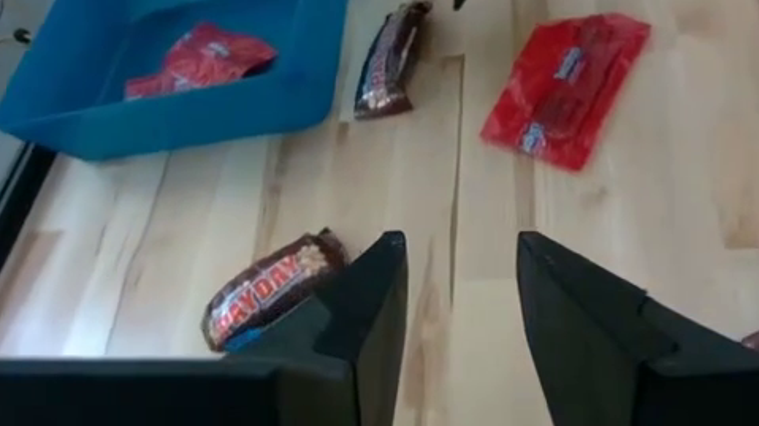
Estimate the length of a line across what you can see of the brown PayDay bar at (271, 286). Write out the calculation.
True size ≈ 8.9 cm
Opposite edges: (204, 332), (339, 241)
Apparent size = √((339 − 204)² + (332 − 241)²) = 163 px
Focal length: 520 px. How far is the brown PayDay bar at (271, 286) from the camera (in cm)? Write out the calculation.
Distance from the camera = focal length × true size ÷ apparent size = 520 × 8.9 ÷ 163 = 28.4 cm
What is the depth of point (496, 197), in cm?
29.0
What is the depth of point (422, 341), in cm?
26.4
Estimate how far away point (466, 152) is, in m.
0.309
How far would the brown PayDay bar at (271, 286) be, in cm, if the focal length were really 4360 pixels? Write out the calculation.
Distance from the camera = focal length × true size ÷ apparent size = 4360 × 8.9 ÷ 163 = 238.1 cm
